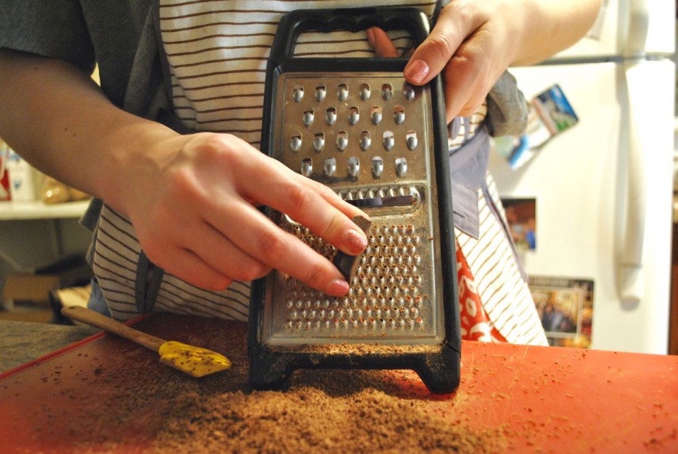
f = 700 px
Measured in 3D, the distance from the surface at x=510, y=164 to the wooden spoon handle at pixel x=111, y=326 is 72.7 cm.
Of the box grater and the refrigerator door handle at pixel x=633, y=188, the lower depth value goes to the box grater.
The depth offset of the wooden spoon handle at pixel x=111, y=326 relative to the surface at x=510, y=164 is -53.7 cm.
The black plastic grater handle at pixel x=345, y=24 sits 53.8 cm from the camera.
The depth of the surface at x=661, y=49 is 103.9 cm.
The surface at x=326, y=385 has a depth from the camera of 46.9 cm.
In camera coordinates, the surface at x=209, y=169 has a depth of 42.8 cm.
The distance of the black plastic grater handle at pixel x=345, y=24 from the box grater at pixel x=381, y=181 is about 13.8 cm.
